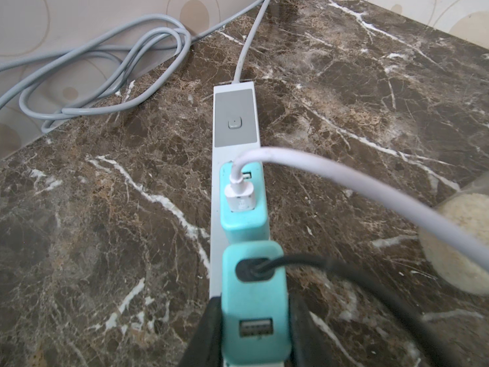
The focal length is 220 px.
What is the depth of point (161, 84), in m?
0.282
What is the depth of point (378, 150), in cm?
21.9
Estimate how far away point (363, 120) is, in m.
0.237
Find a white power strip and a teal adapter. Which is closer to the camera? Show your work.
White power strip: pixel (236, 130), depth ≈ 20.3 cm
Teal adapter: pixel (256, 336), depth ≈ 8.0 cm
Compare the depths: 8.0 < 20.3
Answer: teal adapter
